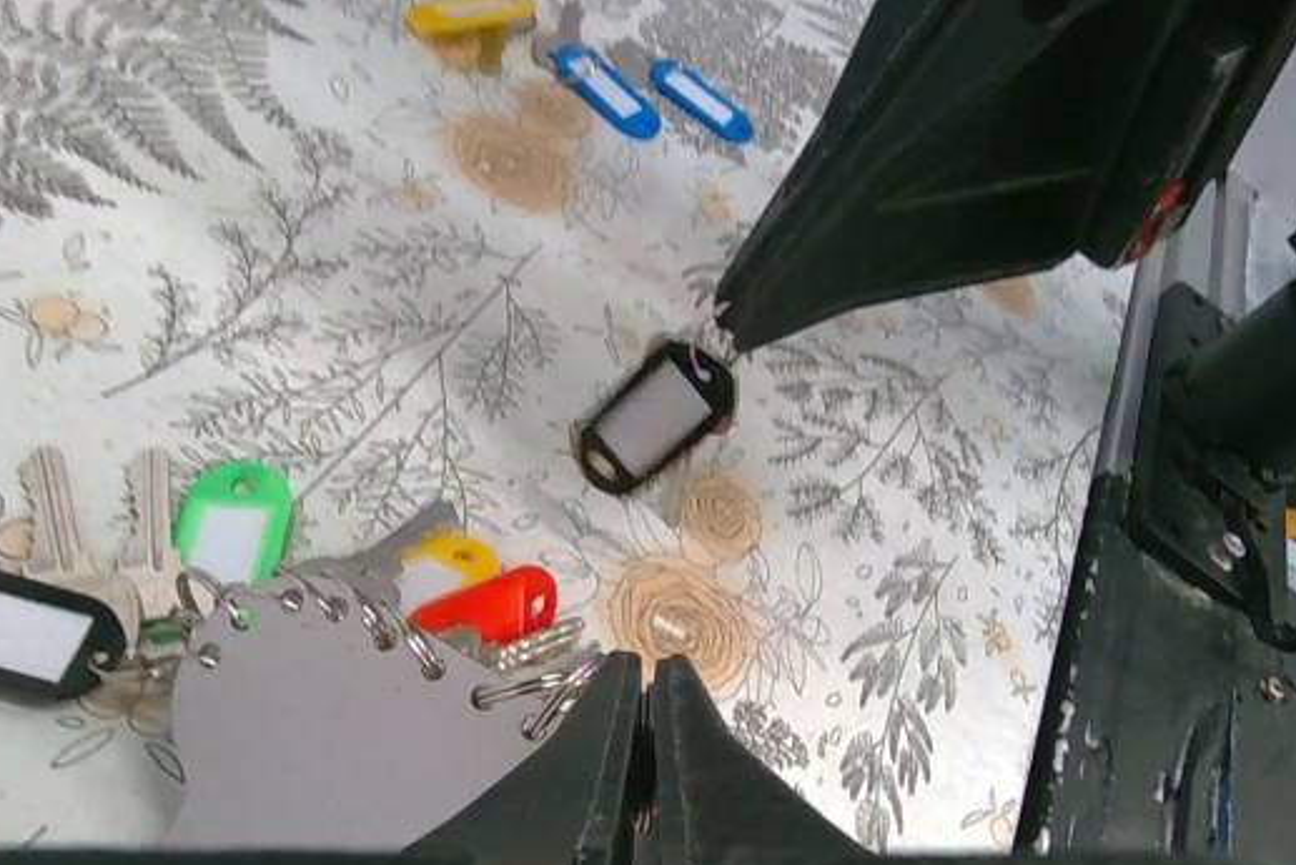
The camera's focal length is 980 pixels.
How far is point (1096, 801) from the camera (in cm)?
27.9
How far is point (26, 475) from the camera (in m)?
0.20
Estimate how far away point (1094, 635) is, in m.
0.32
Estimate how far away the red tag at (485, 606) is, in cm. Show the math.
True size ≈ 1.4 cm
Opposite edges: (477, 585), (500, 643)
Apparent size = sqrt((500 - 477)^2 + (643 - 585)^2) = 62 px
Distance from the camera = focal length * true size / apparent size = 980 * 1.4 / 62 = 22.1 cm
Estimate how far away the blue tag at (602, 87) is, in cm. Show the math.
True size ≈ 4.8 cm
Opposite edges: (560, 48), (656, 137)
Apparent size = sqrt((656 - 560)^2 + (137 - 48)^2) = 131 px
Distance from the camera = focal length * true size / apparent size = 980 * 4.8 / 131 = 35.9 cm
